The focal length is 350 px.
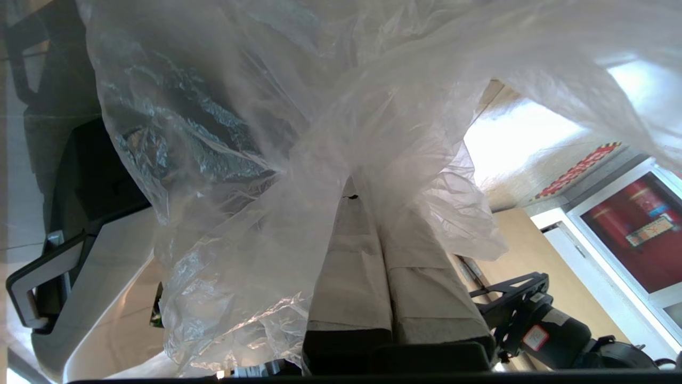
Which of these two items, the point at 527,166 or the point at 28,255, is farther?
the point at 527,166

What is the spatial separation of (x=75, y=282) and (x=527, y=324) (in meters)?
0.606

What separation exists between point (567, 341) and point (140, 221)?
57.8 centimetres

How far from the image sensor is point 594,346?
49.9cm

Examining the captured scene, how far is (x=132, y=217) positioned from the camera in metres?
0.327

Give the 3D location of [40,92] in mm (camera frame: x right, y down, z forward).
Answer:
(-377, -133, 428)

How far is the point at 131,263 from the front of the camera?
1.224 feet

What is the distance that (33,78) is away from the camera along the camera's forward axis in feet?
1.352

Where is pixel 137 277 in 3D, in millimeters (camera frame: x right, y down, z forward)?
(-236, 91, 396)

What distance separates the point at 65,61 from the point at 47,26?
0.044m

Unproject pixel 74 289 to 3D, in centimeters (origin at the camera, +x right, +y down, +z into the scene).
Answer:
(-30.4, 10.3, 38.9)

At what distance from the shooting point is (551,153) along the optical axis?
1714mm

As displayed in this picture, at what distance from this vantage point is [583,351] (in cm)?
49.7

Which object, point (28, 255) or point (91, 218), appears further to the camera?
point (28, 255)

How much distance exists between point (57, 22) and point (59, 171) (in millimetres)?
216

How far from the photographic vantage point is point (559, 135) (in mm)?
1544

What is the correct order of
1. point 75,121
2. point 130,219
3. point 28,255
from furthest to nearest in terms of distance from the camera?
point 28,255 → point 75,121 → point 130,219

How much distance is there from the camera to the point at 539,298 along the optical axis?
550 mm

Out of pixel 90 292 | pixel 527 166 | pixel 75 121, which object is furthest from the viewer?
pixel 527 166

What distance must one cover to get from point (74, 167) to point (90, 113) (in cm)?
12.4

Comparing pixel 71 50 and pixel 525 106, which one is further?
pixel 525 106

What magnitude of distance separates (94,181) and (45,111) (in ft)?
0.637

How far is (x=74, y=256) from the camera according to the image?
1.187 ft
